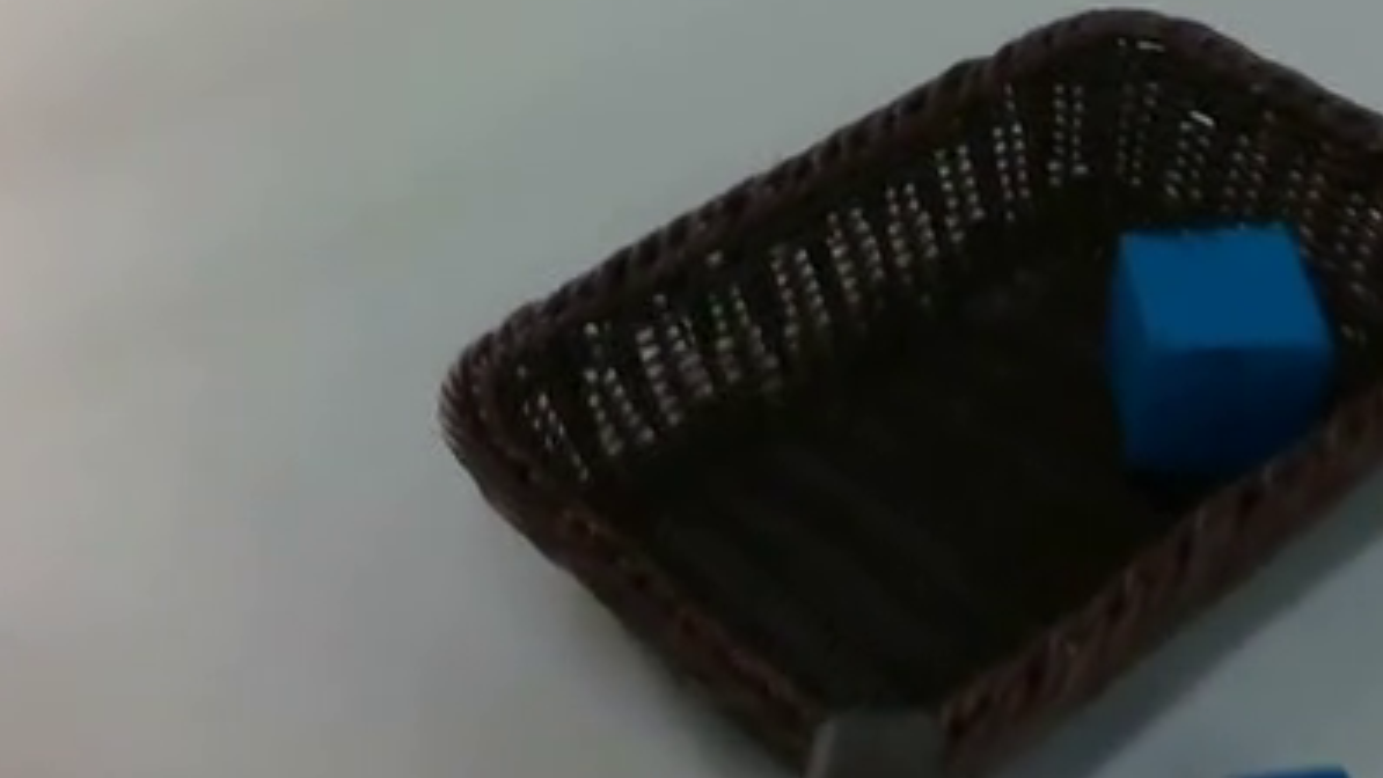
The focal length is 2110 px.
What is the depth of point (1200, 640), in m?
0.57
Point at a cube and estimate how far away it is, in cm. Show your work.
Pixel: (1217, 345)
Endpoints: (1106, 361), (1332, 349)
Span in the image = sqrt((1332 - 1106)^2 + (361 - 349)^2) = 226 px
True span ≈ 6.3 cm
Depth = focal length * true span / span in the image = 2110 * 6.3 / 226 = 58.8 cm
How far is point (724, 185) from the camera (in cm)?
73.8
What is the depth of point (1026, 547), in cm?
58.0
